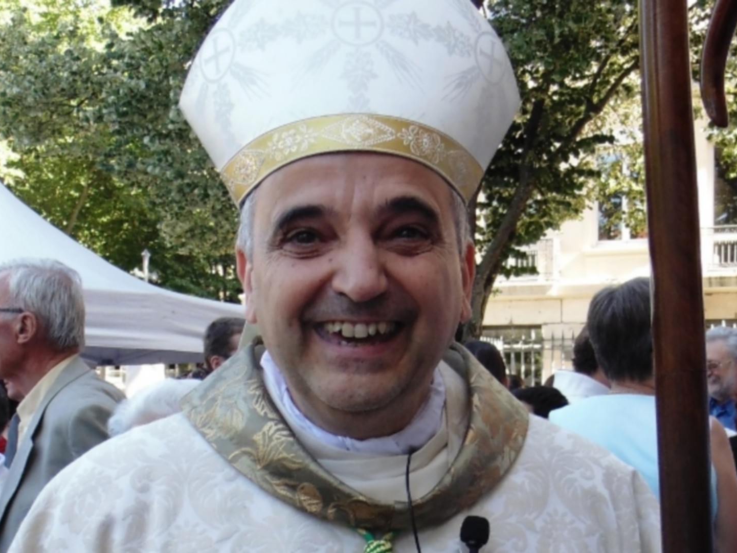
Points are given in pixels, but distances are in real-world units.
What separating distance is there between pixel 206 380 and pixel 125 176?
9729 millimetres

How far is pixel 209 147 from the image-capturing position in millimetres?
2088

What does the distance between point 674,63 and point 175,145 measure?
9.58 metres

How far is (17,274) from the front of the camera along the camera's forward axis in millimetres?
3927

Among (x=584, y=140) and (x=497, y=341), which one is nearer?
(x=584, y=140)

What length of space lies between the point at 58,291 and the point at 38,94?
815 centimetres

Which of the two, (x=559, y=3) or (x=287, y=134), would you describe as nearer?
(x=287, y=134)

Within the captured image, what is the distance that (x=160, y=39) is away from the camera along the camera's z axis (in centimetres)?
1016

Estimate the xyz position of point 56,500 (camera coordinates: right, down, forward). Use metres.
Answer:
(-0.50, 0.36, 1.78)

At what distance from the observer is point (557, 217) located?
12.5 metres

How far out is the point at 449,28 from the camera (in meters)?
1.97

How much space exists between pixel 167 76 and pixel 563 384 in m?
6.19

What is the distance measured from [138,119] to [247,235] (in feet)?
29.5

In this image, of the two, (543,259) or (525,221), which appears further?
(543,259)

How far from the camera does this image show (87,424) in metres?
3.49

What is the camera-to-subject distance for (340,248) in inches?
67.1

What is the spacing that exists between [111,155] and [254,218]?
10000 mm

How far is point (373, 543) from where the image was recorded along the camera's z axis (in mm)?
1723

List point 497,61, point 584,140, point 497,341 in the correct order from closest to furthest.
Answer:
point 497,61 < point 584,140 < point 497,341

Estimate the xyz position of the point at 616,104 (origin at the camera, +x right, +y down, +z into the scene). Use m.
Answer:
(3.12, -2.16, 13.81)

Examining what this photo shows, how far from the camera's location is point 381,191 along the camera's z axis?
5.72ft

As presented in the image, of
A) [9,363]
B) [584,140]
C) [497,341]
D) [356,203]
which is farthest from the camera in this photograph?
[497,341]

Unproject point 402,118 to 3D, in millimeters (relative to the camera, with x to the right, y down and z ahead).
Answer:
(57, -267, 1869)
